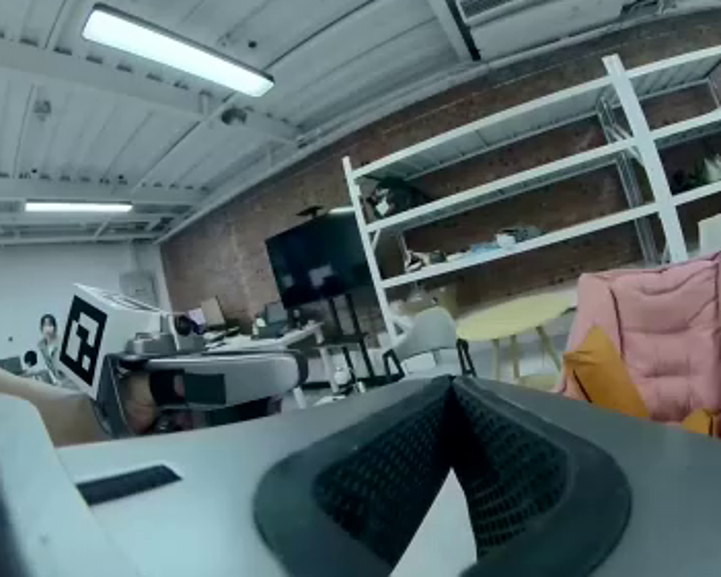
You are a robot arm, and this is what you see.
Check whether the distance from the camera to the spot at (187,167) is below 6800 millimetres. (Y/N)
Y.

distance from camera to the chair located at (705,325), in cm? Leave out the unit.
59

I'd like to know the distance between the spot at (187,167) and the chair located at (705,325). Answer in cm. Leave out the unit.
477

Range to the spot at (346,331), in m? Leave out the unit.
3.12

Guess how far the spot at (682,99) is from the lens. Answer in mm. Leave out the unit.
1271

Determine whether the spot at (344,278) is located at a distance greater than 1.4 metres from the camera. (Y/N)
Y.

